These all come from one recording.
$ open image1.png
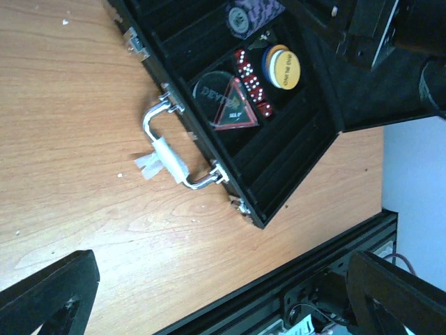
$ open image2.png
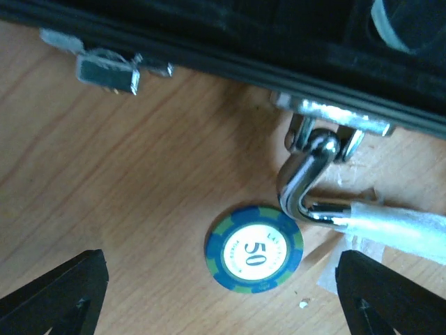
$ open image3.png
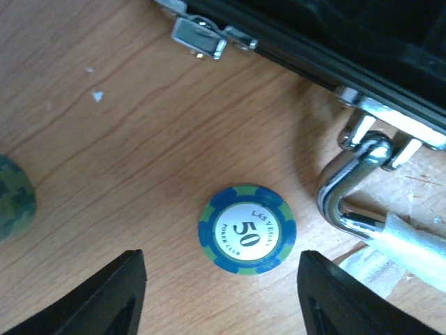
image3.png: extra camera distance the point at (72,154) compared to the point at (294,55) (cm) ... 4
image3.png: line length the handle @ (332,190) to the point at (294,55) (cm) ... 5
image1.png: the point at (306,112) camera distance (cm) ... 40
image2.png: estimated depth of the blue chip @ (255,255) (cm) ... 11
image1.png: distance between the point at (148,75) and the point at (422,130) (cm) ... 59
